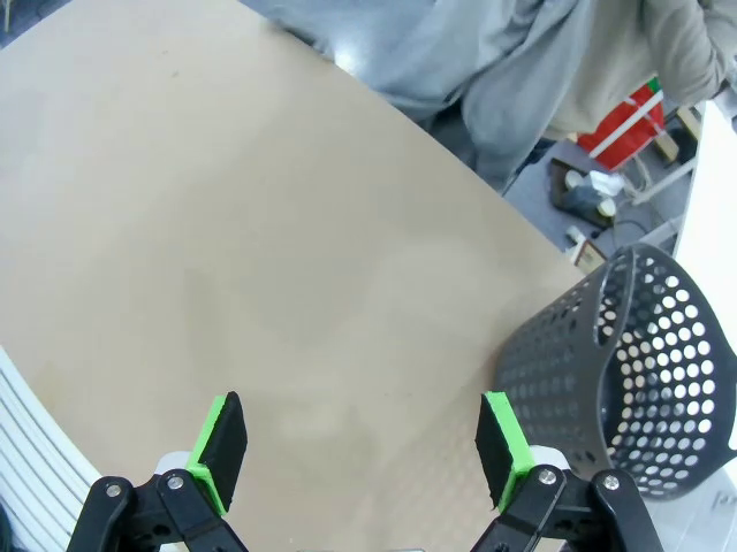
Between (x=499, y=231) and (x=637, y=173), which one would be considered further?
(x=637, y=173)

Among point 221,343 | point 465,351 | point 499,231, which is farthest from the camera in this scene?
point 499,231

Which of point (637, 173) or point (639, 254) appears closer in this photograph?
point (639, 254)

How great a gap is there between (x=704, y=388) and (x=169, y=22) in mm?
901

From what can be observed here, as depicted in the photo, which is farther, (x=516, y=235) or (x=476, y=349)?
(x=516, y=235)

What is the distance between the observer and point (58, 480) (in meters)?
0.320

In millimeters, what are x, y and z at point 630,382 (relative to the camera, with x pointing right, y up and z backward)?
(340, -123, -459)

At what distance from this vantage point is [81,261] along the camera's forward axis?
1.298 ft

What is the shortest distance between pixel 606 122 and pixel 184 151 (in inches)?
80.10

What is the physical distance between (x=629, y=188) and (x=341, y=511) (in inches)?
86.00

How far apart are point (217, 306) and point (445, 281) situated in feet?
0.862

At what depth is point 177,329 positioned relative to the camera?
0.404 m

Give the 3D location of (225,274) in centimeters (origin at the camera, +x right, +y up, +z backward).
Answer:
(-15.4, 1.5, -43.4)

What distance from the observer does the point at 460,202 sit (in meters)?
0.535

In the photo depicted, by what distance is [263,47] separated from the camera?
0.543 m

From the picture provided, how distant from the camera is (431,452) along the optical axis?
1.408 ft

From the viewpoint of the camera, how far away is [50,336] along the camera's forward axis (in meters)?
0.363

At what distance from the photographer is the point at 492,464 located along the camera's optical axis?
115 millimetres

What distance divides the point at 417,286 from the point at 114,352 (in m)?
0.346

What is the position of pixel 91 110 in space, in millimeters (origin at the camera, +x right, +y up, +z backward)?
(-382, 244, -451)

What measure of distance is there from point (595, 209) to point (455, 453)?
5.667ft

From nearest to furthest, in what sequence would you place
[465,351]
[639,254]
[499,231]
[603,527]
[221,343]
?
1. [603,527]
2. [639,254]
3. [221,343]
4. [465,351]
5. [499,231]

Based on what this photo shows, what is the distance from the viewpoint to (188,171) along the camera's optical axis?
1.505 feet
